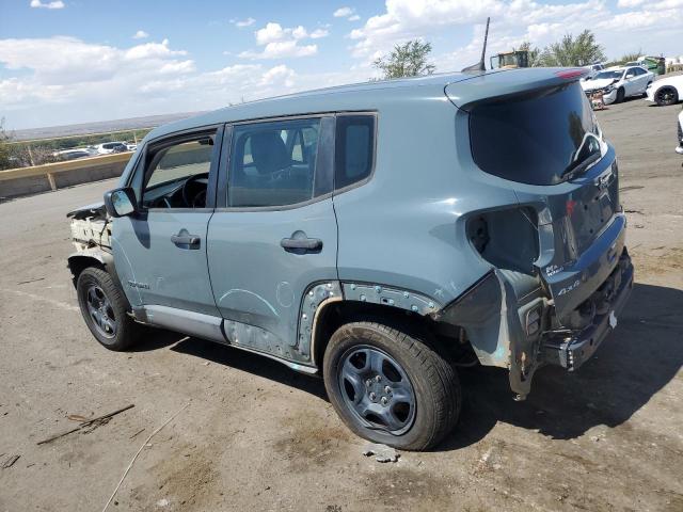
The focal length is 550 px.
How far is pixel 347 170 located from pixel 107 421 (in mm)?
2465

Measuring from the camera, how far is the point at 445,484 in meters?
2.76

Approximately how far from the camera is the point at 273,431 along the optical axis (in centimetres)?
346

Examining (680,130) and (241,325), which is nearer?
(241,325)

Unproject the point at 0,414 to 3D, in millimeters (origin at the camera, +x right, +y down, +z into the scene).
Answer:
(-2539, 1180, 4105)

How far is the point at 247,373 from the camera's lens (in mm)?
4285

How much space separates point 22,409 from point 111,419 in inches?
33.0

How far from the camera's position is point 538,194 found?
104 inches

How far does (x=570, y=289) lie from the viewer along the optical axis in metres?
2.75

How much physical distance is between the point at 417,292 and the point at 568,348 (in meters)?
0.79

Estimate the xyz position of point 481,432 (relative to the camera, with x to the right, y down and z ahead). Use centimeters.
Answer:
(80, 101, 315)

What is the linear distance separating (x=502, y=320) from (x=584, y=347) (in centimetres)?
49

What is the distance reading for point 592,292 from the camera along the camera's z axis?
301 cm

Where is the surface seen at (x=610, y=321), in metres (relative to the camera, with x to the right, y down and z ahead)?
(1.52, 0.37, 3.11)

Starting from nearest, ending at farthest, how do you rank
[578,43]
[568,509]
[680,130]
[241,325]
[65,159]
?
[568,509] < [241,325] < [680,130] < [65,159] < [578,43]

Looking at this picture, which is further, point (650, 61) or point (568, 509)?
point (650, 61)

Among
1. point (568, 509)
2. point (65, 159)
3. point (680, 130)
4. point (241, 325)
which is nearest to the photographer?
point (568, 509)

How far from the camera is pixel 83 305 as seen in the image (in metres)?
5.16

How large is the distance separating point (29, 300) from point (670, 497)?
6.97 metres

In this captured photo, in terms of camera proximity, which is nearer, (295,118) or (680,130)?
(295,118)

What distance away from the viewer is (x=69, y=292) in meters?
7.03

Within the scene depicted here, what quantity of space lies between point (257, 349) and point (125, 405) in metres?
1.20

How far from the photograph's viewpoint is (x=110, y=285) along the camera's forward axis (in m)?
4.69
